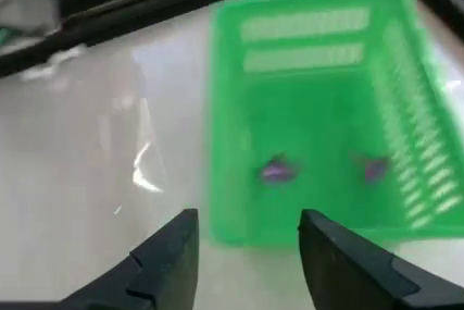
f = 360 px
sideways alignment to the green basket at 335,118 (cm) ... right 6.2
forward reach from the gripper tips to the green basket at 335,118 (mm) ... 133
